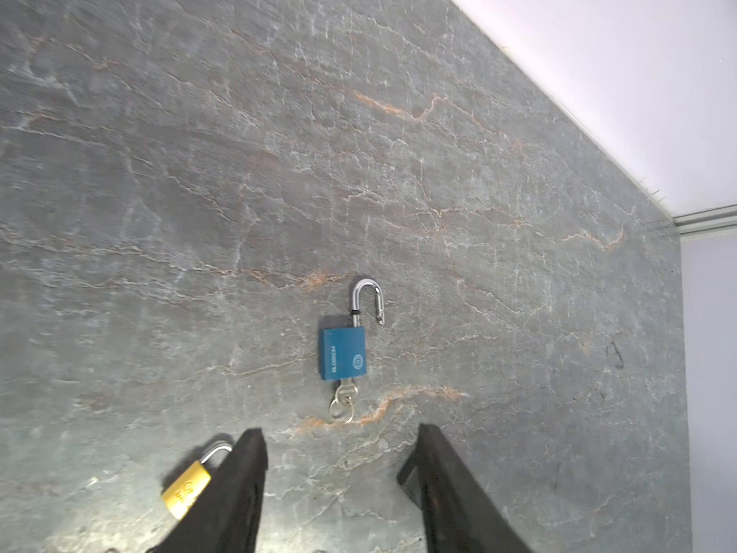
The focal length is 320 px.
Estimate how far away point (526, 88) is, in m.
0.427
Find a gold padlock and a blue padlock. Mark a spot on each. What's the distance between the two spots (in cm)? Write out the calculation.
Gold padlock: pixel (181, 495), depth ≈ 18.4 cm
Blue padlock: pixel (344, 348), depth ≈ 23.7 cm
Gap across the image ≈ 11.8 cm
Depth gap = 23.7 - 18.4 = 5.3 cm
Straight-line distance = √(gap across the image² + depth gap²) = √(11.8² + 5.3²) = 12.9 cm
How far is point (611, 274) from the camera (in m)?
0.463
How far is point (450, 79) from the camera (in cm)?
35.8
